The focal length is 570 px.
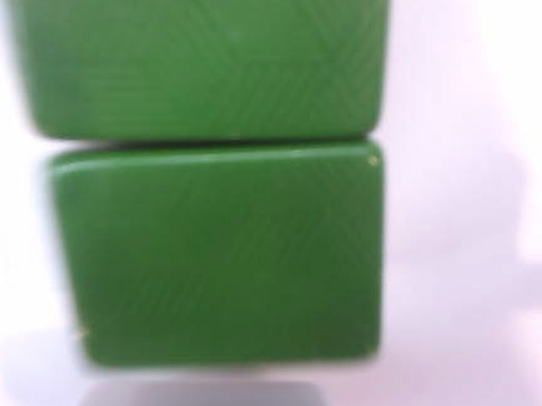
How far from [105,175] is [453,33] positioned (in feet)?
0.23

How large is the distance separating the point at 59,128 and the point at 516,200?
0.09 meters

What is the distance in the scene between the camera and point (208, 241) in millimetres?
75

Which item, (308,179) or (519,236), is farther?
(519,236)

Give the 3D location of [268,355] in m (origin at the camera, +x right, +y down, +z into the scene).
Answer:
(0.000, 0.022, 0.081)

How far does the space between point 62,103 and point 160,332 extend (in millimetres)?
34

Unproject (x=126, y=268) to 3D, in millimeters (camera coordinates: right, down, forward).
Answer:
(-20, 9, 77)

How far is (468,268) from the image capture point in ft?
0.41

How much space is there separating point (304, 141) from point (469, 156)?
0.187ft

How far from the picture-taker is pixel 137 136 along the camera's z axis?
0.07 meters

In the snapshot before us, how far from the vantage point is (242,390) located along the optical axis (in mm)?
99

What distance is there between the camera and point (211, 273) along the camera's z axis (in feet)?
0.25

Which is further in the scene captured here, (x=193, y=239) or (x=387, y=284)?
(x=387, y=284)

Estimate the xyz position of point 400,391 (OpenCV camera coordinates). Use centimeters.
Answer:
(3.1, 4.4, 13.4)

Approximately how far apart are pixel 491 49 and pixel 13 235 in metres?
0.10

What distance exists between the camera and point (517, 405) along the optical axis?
5.31 inches

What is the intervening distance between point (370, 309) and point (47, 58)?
0.172 feet

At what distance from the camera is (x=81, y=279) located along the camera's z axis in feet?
0.25

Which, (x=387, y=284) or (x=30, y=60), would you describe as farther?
(x=387, y=284)

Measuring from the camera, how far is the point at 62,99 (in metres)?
0.07

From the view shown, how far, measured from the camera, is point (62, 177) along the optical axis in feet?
0.24
